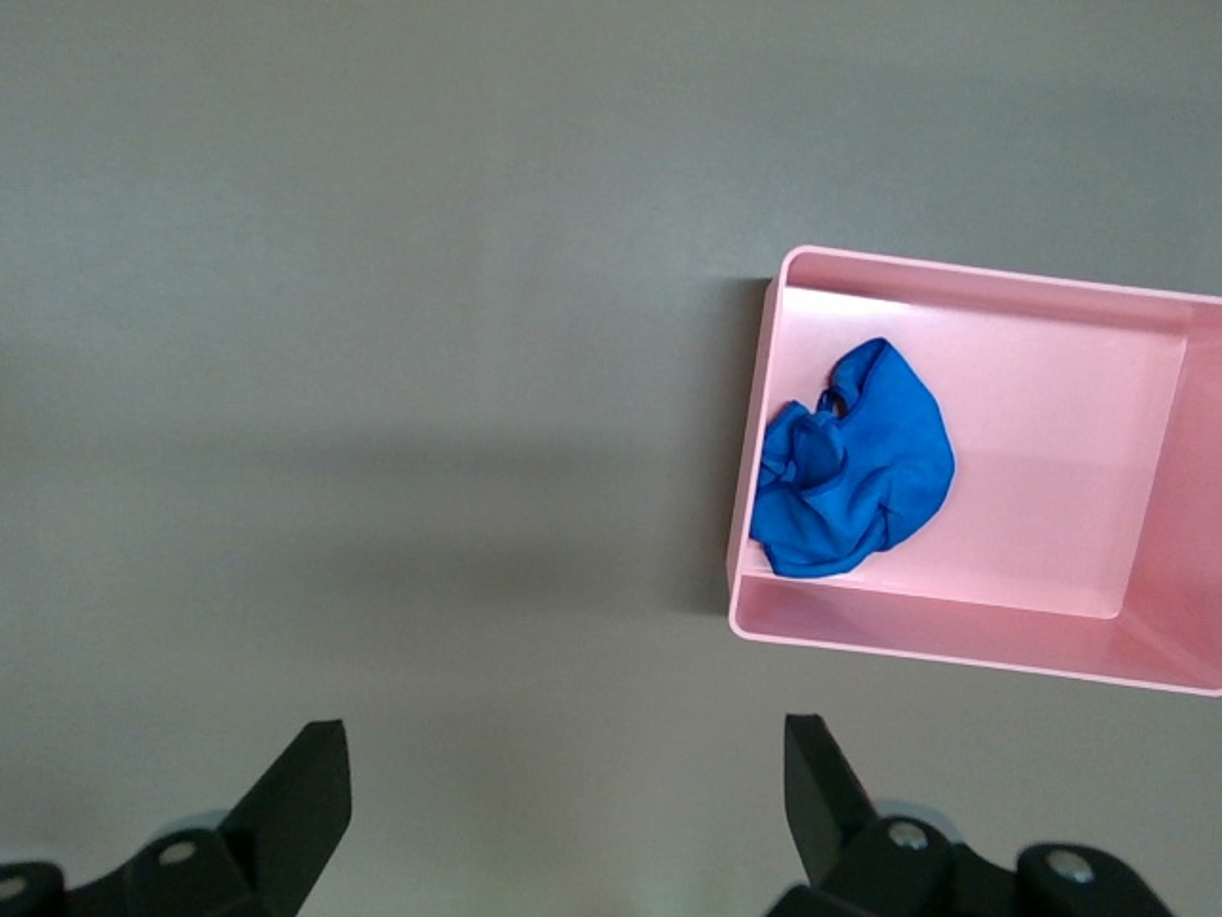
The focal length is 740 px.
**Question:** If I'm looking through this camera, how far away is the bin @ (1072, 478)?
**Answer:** Around 54.3 centimeters.

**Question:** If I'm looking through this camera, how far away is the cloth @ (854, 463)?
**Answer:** Around 52.0 centimeters.

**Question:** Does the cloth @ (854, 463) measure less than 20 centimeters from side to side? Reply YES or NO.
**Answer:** YES

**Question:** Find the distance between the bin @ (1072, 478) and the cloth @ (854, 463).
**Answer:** 17.2 centimeters

